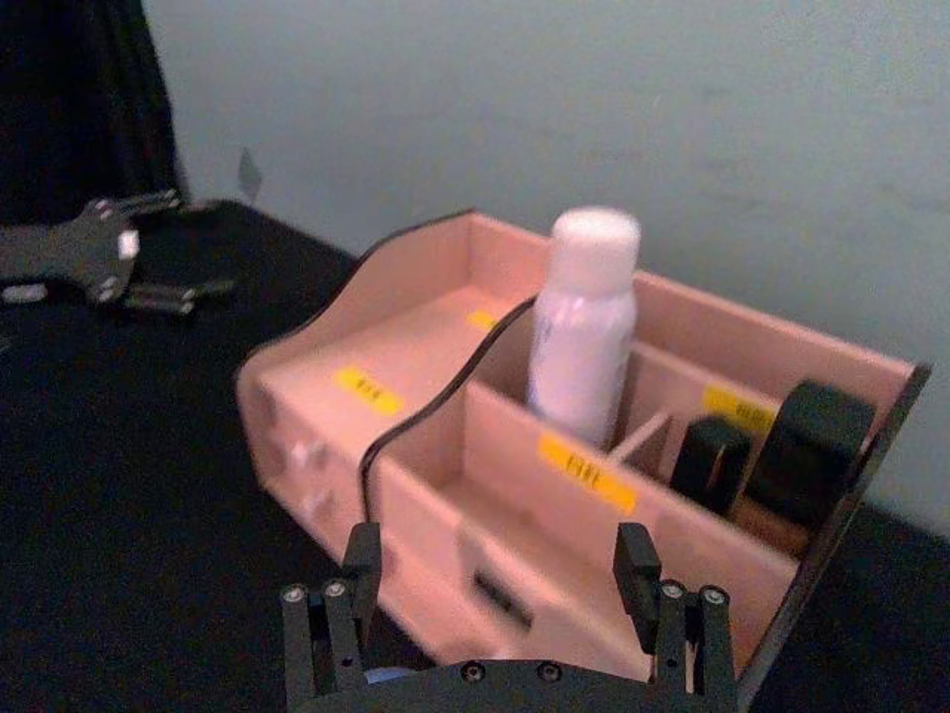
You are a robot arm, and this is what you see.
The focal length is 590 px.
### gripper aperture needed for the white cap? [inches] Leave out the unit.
1.3

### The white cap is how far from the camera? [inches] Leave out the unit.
9.0

